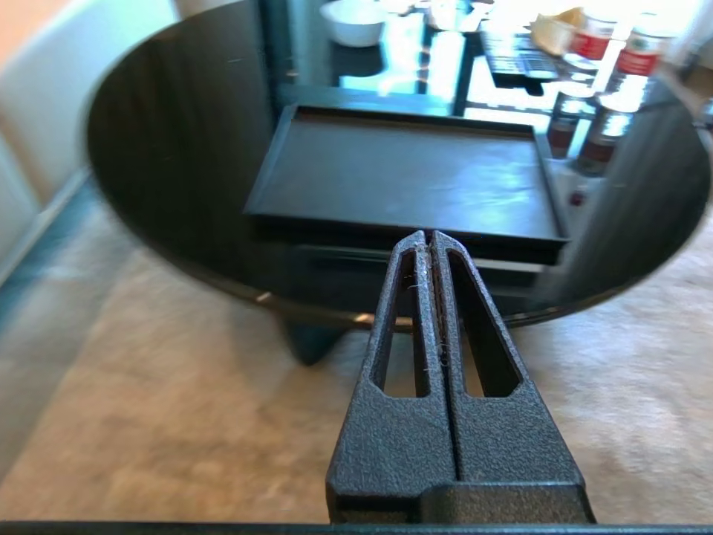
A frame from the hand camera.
Which of the spot at [608, 93] or the beige rug near [156, 416] is the shorter distance from the camera? Return JSON.
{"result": "spot at [608, 93]"}
Which of the spot at [526, 281] or the spot at [216, 154] is the shorter distance from the camera? Return JSON.
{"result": "spot at [526, 281]"}
Which of the spot at [76, 56] or the spot at [476, 120] is the shorter distance from the camera? Return JSON.
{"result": "spot at [476, 120]"}
Which of the spot at [182, 331] or the spot at [352, 116] is the shorter distance from the camera? Return JSON.
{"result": "spot at [352, 116]"}
